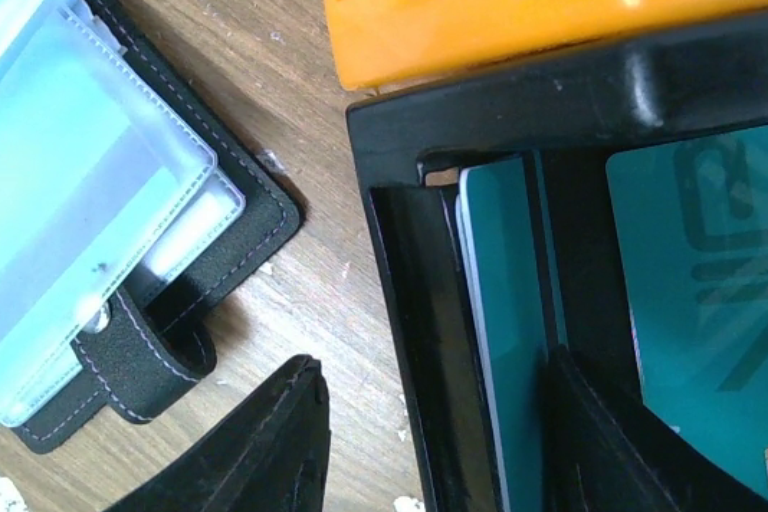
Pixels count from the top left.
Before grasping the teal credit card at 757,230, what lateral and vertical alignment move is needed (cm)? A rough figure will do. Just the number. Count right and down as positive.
7, -1
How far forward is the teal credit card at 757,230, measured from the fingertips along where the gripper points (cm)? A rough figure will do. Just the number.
3
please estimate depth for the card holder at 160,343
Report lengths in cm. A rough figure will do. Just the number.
13
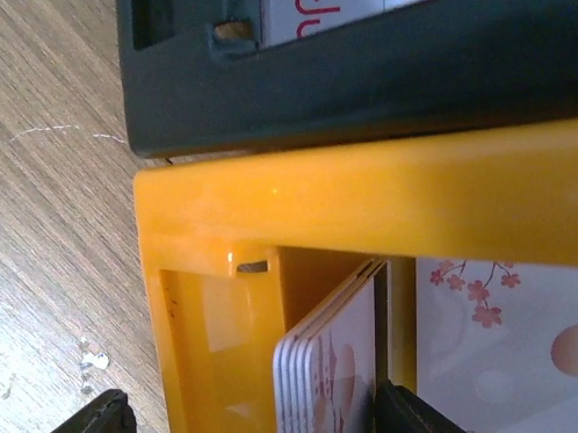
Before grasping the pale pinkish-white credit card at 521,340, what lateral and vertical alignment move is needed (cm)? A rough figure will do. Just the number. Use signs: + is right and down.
6, -1
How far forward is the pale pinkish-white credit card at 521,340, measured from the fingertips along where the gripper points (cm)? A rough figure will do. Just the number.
1
